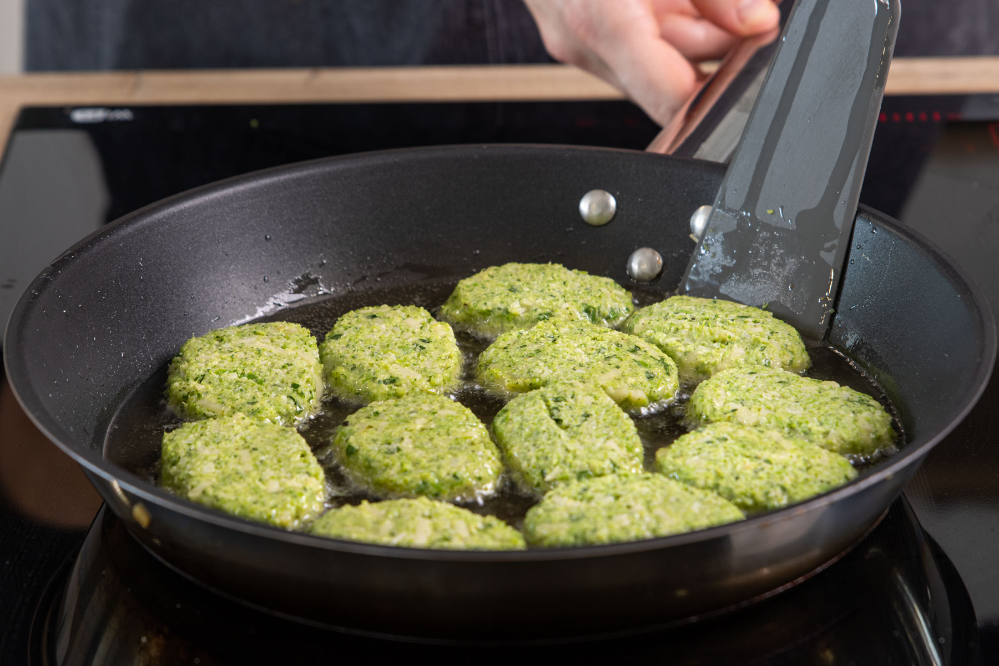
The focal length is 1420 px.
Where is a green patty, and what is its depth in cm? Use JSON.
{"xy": [624, 510], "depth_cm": 40.1}
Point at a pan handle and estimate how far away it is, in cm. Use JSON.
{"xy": [719, 103], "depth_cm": 57.7}
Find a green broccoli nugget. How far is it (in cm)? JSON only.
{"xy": [419, 525], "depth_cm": 39.7}
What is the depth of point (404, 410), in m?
0.464
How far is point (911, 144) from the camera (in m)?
0.667
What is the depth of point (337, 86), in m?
0.736
